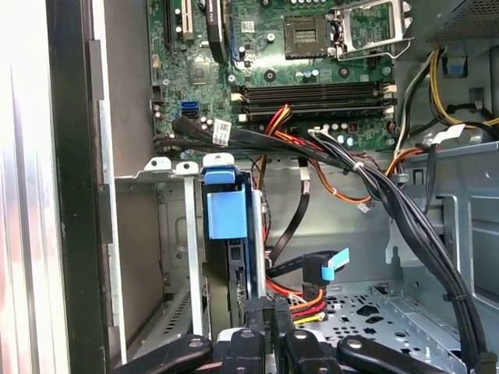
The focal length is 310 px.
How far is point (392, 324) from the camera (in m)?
0.251
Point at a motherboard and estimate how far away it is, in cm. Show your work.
Pixel: (232, 60)
Opposite edges: (151, 75), (393, 75)
Apparent size = 393 - 151 = 242 px
Real size ≈ 24.5 cm
Distance = focal length · real size / apparent size = 310 · 24.5 / 242 = 31.4 cm
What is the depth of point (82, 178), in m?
0.157
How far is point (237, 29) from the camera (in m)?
0.311
